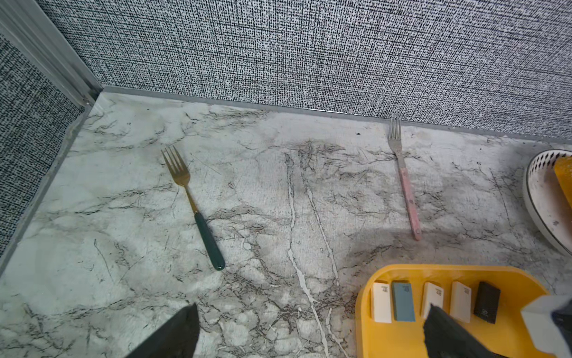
range to pixel x=567, y=278 = 31.2 cm
depth of the green-handled fork at x=211, y=240 = 32.1 cm
point-to-point distance the green-handled fork at x=211, y=240–pixel x=567, y=278 = 53.4 cm
farther of pixel x=101, y=273 and pixel x=478, y=135 = Pixel x=478, y=135
the pink-handled fork at x=410, y=204 camera depth = 34.9 cm
estimated depth of pixel x=503, y=335 = 27.9 cm
more distant: pixel x=426, y=120 or pixel x=566, y=310 = Pixel x=426, y=120
measured depth of pixel x=224, y=193 = 36.0 cm
